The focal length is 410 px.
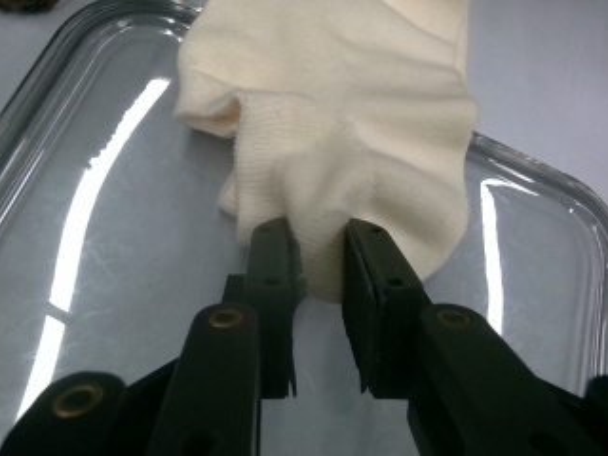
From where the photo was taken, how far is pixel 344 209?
95 mm

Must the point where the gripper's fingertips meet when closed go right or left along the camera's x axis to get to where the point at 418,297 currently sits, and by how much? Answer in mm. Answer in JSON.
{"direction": "right", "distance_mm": 17}

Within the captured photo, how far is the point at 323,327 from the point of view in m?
0.119

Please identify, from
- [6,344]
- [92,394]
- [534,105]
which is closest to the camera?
[92,394]

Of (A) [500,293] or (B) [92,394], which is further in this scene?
(A) [500,293]

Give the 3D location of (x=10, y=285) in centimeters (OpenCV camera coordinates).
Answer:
(-7.5, 1.5, 9.9)

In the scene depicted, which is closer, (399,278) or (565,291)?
(399,278)

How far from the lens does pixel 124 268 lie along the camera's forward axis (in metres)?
0.108

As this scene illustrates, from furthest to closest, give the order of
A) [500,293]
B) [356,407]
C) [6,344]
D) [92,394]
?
1. [500,293]
2. [356,407]
3. [6,344]
4. [92,394]

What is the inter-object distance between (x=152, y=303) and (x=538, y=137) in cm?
15.1

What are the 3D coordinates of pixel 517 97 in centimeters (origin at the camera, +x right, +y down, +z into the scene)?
(8.3, -5.1, 16.5)

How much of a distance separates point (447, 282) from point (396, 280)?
66 millimetres

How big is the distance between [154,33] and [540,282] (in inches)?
5.99

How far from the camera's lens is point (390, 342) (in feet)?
0.238

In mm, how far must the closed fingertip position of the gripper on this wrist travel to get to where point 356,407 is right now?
45

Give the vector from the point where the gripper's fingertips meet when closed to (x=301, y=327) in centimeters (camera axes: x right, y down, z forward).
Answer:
(-0.3, 2.1, 0.3)

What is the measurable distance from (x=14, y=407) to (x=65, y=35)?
0.105 meters

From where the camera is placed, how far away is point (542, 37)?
17.7 cm

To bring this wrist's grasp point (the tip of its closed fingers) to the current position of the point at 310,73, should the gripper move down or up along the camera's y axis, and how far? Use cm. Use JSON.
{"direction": "up", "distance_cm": 4.9}

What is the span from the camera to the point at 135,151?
118 millimetres

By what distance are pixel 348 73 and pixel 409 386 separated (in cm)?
8.3

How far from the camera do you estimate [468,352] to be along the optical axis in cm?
6.2

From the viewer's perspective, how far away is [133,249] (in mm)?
110

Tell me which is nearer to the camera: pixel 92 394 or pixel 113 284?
pixel 92 394

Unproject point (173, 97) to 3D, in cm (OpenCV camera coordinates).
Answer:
(-4.0, -4.0, 12.5)

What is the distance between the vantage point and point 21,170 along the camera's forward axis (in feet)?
0.352

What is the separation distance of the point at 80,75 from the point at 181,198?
0.159 ft
